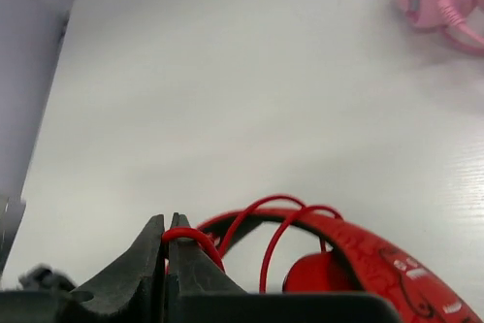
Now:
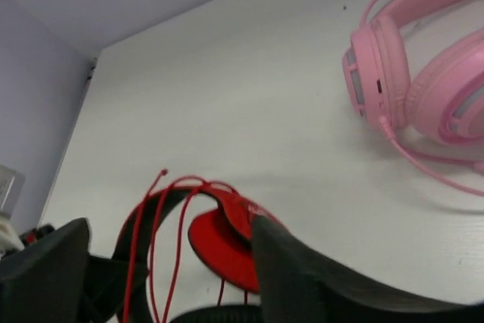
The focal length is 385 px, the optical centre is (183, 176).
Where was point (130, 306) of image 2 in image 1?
hidden
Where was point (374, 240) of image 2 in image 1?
[436, 161]
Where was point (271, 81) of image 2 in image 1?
[277, 0]
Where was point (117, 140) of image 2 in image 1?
[100, 95]
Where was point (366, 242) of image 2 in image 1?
[424, 166]
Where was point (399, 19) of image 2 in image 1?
out of view
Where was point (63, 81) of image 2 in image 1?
[33, 41]
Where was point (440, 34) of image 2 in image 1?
out of view
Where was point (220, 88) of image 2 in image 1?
[216, 19]
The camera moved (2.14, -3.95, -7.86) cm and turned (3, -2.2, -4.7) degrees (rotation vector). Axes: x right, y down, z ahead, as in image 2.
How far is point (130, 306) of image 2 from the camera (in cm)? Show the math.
Match in image 1: hidden, so can't triangulate
Estimated depth ≈ 34.7 cm
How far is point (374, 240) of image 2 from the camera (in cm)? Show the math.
Match in image 1: (436, 161)
Lens distortion: small
Corrected for the turn = (436, 161) rotated by (-3, 2.2, 4.7) degrees = (457, 203)
Shift in x = 457 - 374 = 83 px
Pixels from centre = 457 - 183 = 274 px
Depth = (focal length × move right - pixels from centre × move ahead) / shift = (385 × 2.14 - 274 × (-7.86)) / 83 = (823.9 - (-2153.64)) / 83 = 2977.54 / 83 = 35.9 cm
